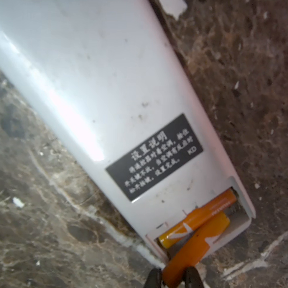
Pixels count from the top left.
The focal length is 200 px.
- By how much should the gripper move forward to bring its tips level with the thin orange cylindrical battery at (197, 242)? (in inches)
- approx. 0.3 inches
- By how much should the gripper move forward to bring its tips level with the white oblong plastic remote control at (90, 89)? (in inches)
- approx. 0.4 inches
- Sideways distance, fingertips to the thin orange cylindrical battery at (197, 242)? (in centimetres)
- 1.3 centimetres to the right
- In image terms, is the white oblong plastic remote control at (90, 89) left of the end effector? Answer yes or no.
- yes
